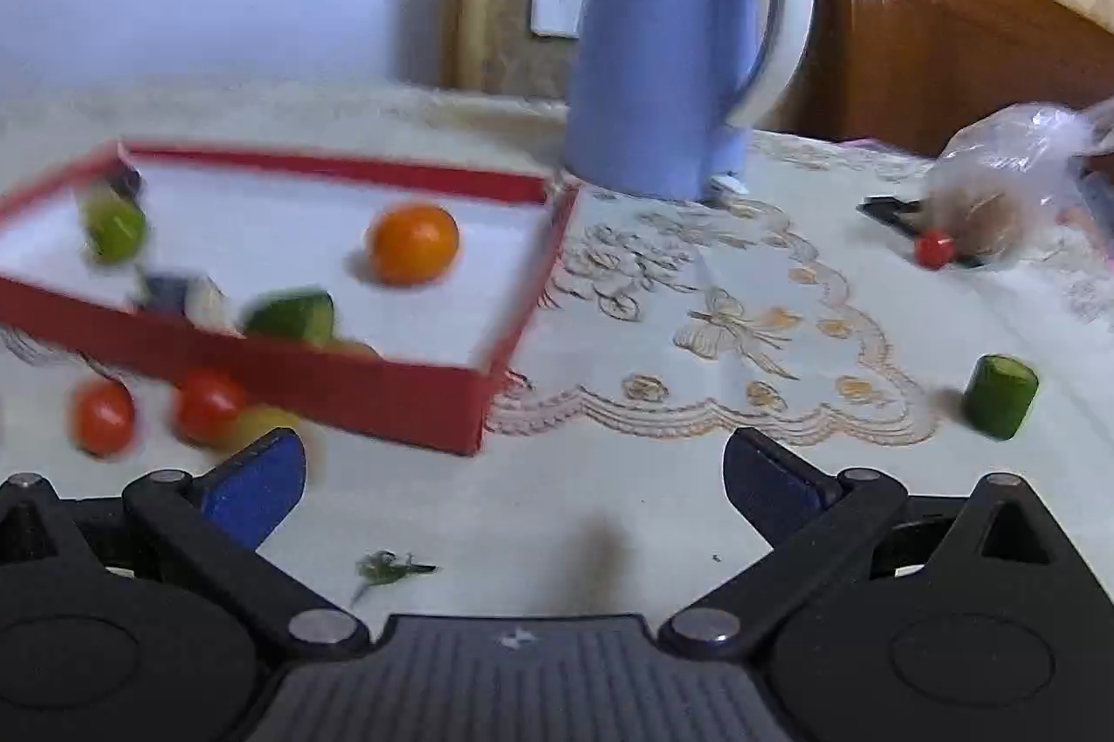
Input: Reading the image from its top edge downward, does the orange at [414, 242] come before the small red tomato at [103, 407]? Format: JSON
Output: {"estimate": "yes"}
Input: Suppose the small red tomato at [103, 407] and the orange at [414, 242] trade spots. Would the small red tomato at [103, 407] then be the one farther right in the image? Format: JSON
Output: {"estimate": "yes"}
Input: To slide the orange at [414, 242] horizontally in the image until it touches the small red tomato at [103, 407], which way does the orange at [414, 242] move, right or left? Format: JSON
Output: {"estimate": "left"}
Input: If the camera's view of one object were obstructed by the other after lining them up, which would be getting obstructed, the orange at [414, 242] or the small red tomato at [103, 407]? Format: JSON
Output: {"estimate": "the orange"}
